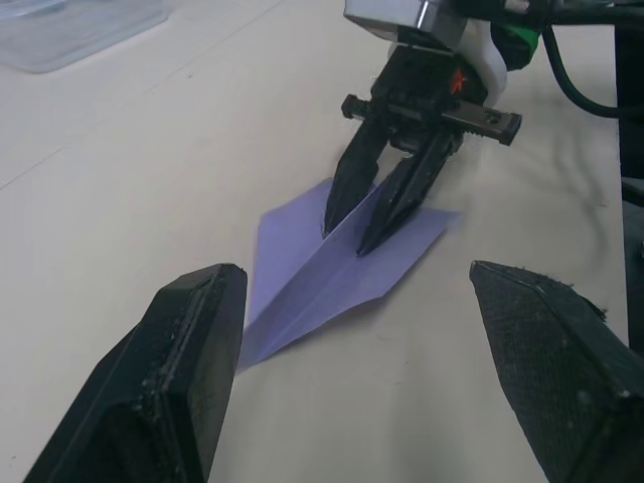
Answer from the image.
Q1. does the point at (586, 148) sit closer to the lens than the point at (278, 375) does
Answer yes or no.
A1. no

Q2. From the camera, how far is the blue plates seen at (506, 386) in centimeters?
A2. not visible

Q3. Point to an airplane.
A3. (302, 282)

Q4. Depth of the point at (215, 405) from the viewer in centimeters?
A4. about 7.0 centimeters

